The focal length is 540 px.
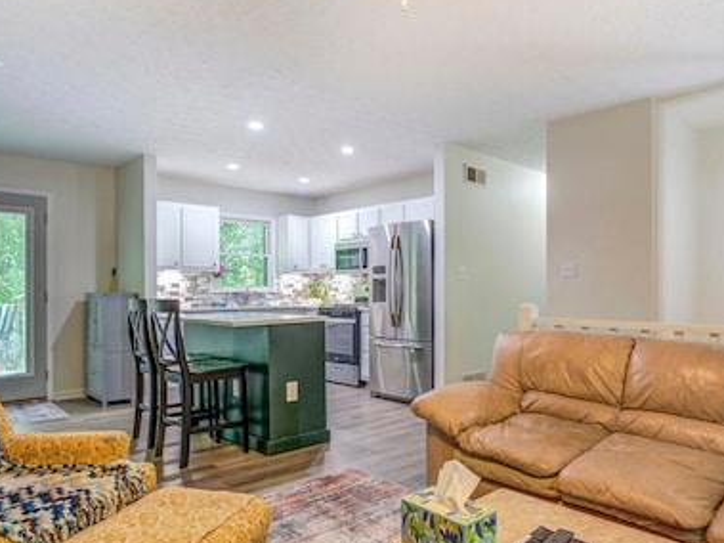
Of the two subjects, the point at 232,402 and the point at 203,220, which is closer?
the point at 232,402

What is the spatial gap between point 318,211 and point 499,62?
5.22m

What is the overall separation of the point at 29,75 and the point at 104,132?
52.0 inches

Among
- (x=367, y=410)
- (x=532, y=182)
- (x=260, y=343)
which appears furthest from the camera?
(x=532, y=182)

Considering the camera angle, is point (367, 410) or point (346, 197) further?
point (346, 197)

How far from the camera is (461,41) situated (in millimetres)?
3016

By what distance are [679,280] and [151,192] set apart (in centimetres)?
514

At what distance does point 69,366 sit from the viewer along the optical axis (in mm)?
6336

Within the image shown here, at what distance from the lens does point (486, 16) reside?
107 inches

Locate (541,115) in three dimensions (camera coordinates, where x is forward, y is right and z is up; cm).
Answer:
(427, 148, 127)

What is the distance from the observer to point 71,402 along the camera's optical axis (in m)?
6.07

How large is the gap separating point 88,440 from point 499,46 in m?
2.87

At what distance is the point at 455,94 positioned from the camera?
384 centimetres

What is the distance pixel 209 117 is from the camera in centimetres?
455

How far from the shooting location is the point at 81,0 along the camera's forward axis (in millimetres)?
2788

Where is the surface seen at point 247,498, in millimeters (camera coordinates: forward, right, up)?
(2175, -440, -901)

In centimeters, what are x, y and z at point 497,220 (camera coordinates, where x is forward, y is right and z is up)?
(566, 149, 55)

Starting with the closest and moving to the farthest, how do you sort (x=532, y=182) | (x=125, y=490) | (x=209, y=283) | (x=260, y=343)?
(x=125, y=490) → (x=260, y=343) → (x=532, y=182) → (x=209, y=283)

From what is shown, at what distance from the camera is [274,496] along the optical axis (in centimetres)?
307

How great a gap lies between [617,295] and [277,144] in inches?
133

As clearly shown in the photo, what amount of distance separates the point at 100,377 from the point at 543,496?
197 inches

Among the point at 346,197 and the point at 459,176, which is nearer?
the point at 459,176

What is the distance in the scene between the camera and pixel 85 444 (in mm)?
2412
